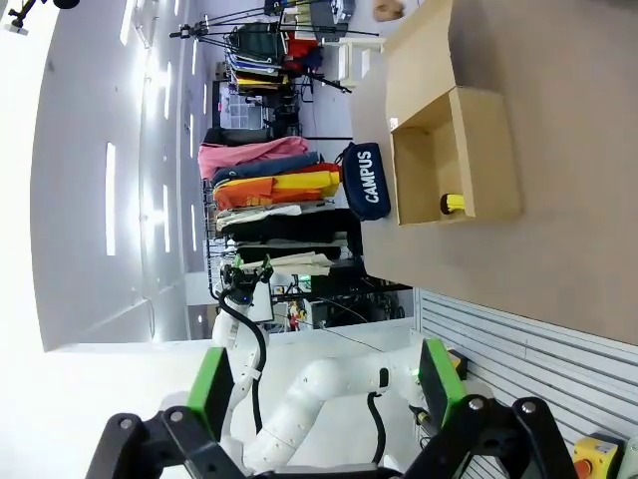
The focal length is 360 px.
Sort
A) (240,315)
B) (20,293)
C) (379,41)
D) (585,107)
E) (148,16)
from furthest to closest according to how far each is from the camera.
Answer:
1. (148,16)
2. (379,41)
3. (20,293)
4. (240,315)
5. (585,107)

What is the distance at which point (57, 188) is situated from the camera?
200.2 centimetres

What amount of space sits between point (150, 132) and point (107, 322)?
2716 mm

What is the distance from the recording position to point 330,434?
1799 mm

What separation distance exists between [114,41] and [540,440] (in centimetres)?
401.8

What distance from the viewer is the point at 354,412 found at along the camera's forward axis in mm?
1829

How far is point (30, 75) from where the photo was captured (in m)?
1.581

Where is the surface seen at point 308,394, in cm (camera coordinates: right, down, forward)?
(-3.1, 38.3, 87.7)

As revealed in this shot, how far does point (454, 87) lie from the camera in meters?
0.432

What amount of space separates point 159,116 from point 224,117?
2.156 m

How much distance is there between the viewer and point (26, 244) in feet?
5.333

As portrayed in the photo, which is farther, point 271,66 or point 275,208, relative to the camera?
point 271,66

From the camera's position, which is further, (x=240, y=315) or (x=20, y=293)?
(x=20, y=293)

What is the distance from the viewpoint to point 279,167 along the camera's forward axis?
6.837ft

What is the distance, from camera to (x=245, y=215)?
2040 mm

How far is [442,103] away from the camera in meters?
0.500

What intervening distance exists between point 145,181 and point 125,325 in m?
1.896

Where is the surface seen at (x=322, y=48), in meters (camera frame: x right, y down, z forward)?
(0.026, -2.685, 4.399)

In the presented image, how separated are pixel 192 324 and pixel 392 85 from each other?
654.7 centimetres

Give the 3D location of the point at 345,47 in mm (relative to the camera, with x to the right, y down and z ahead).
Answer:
(199, -1590, 2584)

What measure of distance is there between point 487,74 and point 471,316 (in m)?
0.554

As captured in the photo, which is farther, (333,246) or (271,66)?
(271,66)

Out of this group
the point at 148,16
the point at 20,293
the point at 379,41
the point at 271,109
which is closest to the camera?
the point at 20,293
